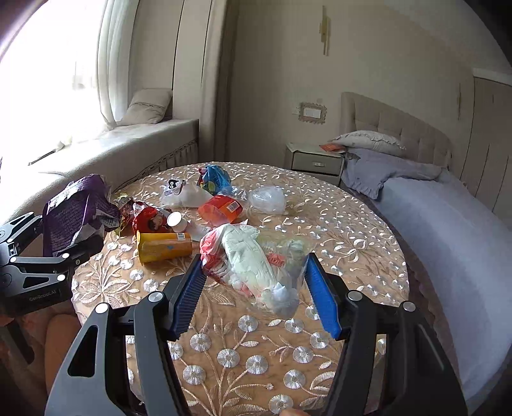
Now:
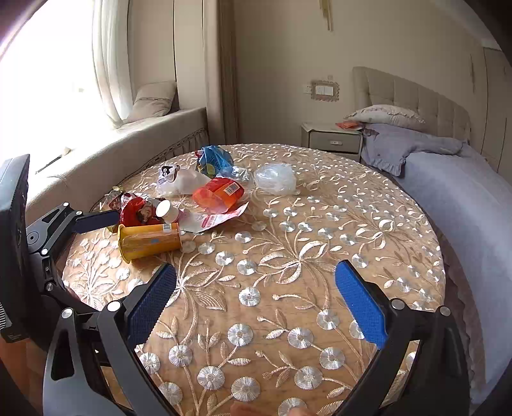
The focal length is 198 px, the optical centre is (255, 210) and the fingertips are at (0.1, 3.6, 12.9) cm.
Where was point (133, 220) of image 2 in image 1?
[145, 227]
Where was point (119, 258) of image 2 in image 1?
[131, 260]
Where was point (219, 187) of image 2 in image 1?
[222, 204]
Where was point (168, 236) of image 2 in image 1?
[182, 244]
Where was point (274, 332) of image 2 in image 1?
[274, 321]
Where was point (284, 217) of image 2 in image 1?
[276, 233]
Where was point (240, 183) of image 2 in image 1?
[240, 202]
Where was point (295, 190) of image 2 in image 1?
[284, 211]
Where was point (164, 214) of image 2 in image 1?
[175, 224]
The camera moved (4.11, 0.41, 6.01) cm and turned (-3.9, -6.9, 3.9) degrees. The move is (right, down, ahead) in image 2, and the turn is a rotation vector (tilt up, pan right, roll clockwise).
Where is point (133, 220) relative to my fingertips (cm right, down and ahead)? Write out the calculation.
In image 1: (145, 227)
Lens distortion: too large to triangulate
Depth ≈ 27.6 cm
Right of the camera ≈ -19.9 cm
Down from the camera ≈ 1.6 cm
Offset = (right, down, depth) - fingertips = (-19.9, 1.6, 27.6) - (0.1, 3.6, 12.9) = (-20.0, -2.0, 14.7) cm
Is that point where the fingertips would close? no
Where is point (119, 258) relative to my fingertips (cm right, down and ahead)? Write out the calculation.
In image 1: (131, 260)
Lens distortion: too large to triangulate
Depth ≈ 24.7 cm
Right of the camera ≈ -21.2 cm
Down from the camera ≈ 7.4 cm
Offset = (right, down, depth) - fingertips = (-21.2, 7.4, 24.7) - (0.1, 3.6, 12.9) = (-21.3, 3.8, 11.8) cm
Is that point where the fingertips would close? no
